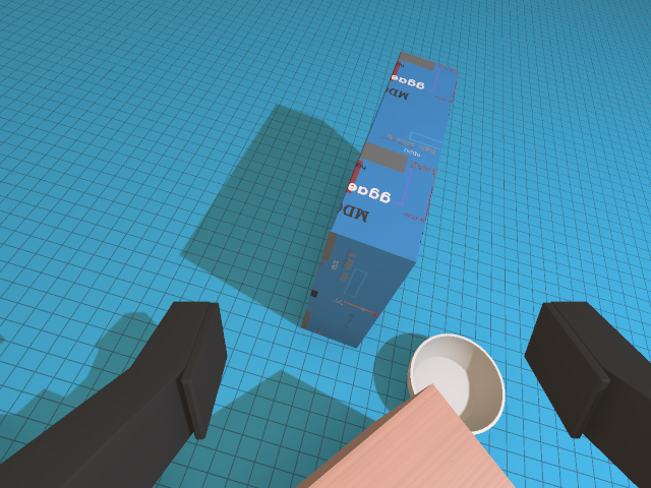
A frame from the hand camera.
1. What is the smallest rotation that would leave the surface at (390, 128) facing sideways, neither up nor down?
90°
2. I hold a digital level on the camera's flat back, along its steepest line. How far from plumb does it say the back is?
56°
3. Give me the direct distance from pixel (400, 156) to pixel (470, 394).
7.0 in
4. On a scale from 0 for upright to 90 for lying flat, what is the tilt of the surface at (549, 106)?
90°
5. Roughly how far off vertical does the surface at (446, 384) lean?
90°
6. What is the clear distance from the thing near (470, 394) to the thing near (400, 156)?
1.3 in
